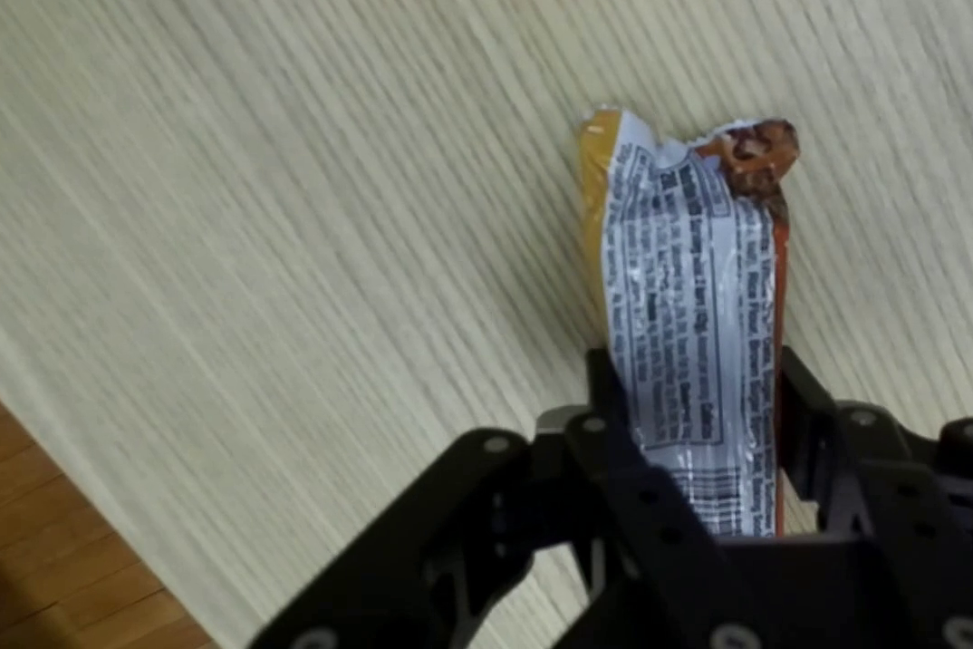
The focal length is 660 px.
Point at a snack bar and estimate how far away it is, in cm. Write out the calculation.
Location: (691, 273)
Endpoints: (598, 319), (782, 326)
Size in the image = √((782 - 598)² + (326 - 319)²) = 184 px
Actual size ≈ 4.1 cm
Distance = focal length · actual size / size in the image = 660 · 4.1 / 184 = 14.7 cm
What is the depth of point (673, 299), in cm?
14.5
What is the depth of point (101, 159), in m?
0.164
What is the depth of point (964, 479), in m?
0.116
